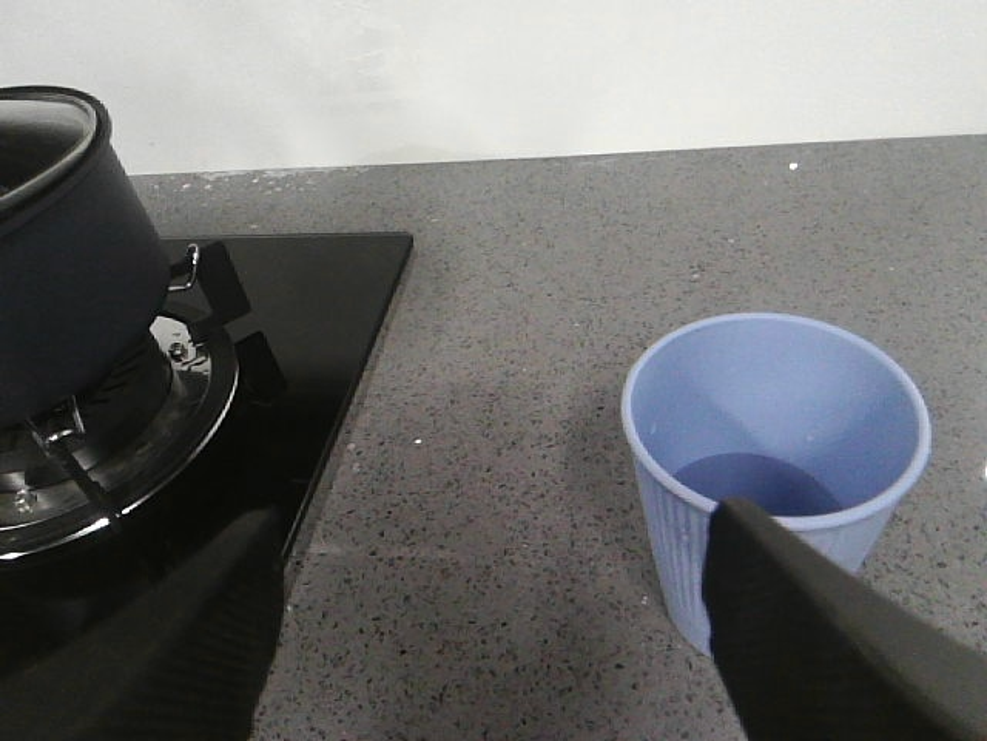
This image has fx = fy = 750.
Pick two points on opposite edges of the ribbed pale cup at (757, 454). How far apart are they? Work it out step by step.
Real span ≈ 8.5 cm
Endpoints: (646, 517), (906, 372)
Span in pixels = √((906 − 646)² + (517 − 372)²) = 298 px
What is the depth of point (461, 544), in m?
0.32
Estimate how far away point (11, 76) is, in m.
0.56
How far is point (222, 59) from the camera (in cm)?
52.3
